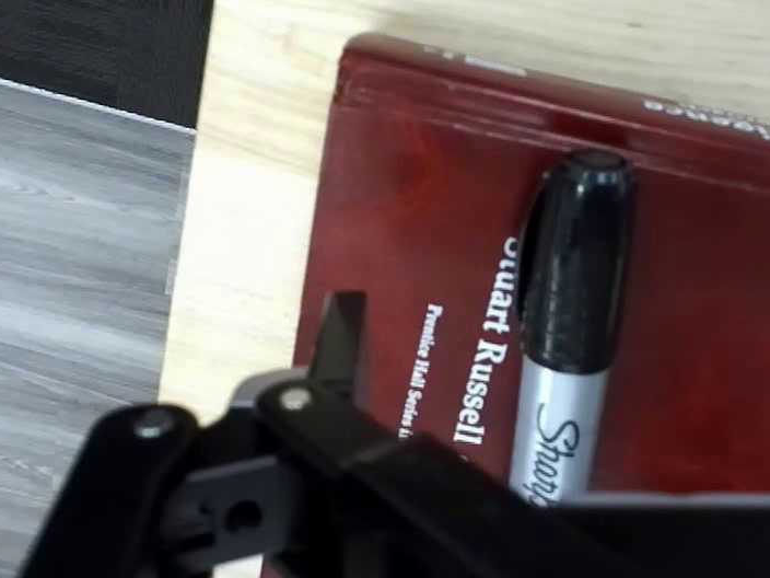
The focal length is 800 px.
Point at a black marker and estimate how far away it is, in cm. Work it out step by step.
Position in the image: (584, 207)
Edge pixels: (520, 320), (616, 334)
Apparent size = sqrt((616 - 520)**2 + (334 - 320)**2) = 97 px
Physical size ~ 2.2 cm
Distance = focal length * physical size / apparent size = 800 * 2.2 / 97 = 18.1 cm
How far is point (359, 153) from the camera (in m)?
0.193
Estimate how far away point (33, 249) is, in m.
1.220
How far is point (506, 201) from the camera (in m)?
0.196
